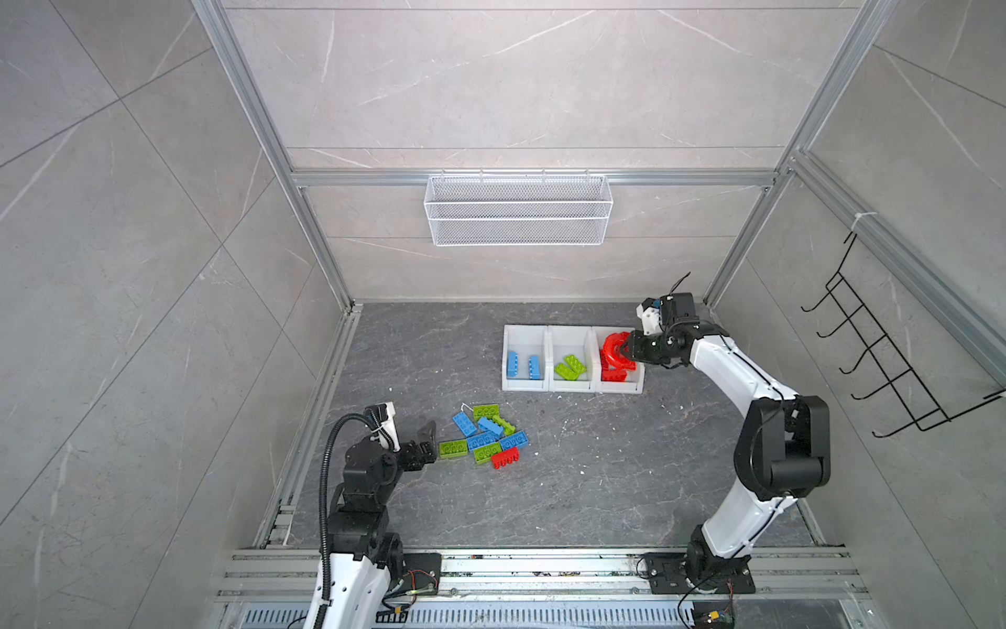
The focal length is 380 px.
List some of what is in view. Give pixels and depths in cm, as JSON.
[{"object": "blue lego brick right upright", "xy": [513, 357], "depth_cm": 105.1}, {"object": "blue lego brick right low", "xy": [535, 368], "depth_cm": 103.1}, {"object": "black wire hook rack", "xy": [875, 343], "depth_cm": 68.9}]
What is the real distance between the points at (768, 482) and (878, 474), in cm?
42.6
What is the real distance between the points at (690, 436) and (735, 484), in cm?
38.8
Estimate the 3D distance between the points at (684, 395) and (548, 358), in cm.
37.6
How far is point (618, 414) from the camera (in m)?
0.983
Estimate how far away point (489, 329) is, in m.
1.162
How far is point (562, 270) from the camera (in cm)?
118.3
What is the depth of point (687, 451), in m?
0.920
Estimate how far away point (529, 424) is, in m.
0.961
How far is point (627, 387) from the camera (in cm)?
98.9
